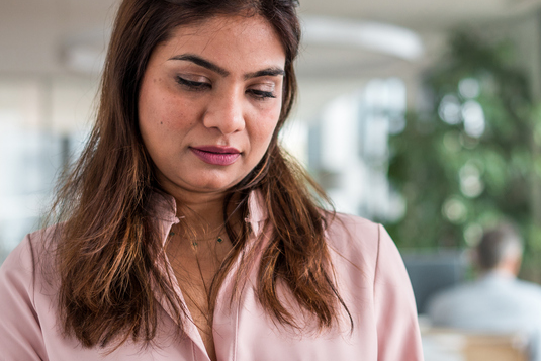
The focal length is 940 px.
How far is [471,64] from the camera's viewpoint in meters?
2.84

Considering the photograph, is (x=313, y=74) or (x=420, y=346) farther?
(x=313, y=74)

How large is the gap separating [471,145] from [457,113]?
32 cm

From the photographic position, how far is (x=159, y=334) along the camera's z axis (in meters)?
1.07

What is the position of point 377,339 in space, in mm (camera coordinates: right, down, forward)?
(130, 193, 1125)

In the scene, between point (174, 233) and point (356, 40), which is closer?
point (174, 233)

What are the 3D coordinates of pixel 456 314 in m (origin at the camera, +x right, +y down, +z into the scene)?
(0.71, 0.52, 3.55)

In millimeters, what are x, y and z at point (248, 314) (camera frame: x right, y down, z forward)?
(-26, 157, 1088)

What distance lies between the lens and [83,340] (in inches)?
41.0

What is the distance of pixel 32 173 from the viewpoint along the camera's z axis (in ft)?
23.3

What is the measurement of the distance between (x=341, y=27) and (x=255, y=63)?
141cm

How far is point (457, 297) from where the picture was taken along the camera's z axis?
3553mm

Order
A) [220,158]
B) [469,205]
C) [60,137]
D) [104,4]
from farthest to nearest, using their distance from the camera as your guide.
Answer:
[60,137] > [469,205] > [104,4] > [220,158]

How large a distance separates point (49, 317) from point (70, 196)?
195mm

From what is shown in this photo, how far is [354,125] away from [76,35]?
8.07 feet

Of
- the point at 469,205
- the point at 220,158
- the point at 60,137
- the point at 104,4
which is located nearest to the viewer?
the point at 220,158

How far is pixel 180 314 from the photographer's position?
107cm

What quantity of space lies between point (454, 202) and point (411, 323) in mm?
2181

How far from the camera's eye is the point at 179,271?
115cm

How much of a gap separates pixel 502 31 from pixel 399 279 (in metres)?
1.80

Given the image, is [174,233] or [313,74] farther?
[313,74]

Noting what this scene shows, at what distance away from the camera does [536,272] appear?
3.90 m

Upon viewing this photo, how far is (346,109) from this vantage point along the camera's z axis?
96.4 inches
